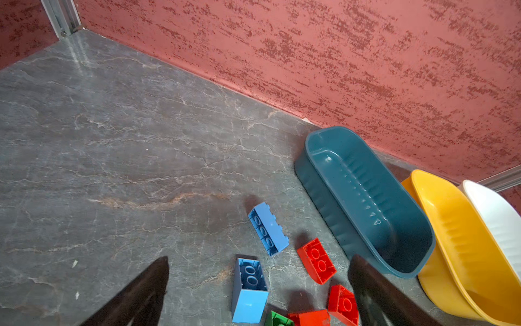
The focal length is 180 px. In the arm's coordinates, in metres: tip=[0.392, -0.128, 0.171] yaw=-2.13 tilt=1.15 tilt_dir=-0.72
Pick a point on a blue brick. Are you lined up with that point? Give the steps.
Blue brick: at (275, 241)
Where the gripper would land if lowered straight down: (211, 294)
Error right in the picture ≈ 0.072 m
Error up in the picture ≈ 0.053 m
Picture right, in the arm's axes = (cos(yaw), sin(yaw)) = (cos(-2.13), sin(-2.13)) = (-0.531, -0.848)
Picture up, in the arm's axes = (-sin(yaw), cos(yaw)) = (0.848, -0.531)
Move = error right × picture right + error up × picture up = 0.072 × (-0.531, -0.848) + 0.053 × (0.848, -0.531) = (0.007, -0.089) m
New position = tip + move = (0.392, -0.128) + (0.007, -0.089) = (0.399, -0.217) m
Distance to move = √(0.007² + (-0.089)²) = 0.089 m
Lined up (within 0.02 m)? 0.089 ≥ 0.02, so no
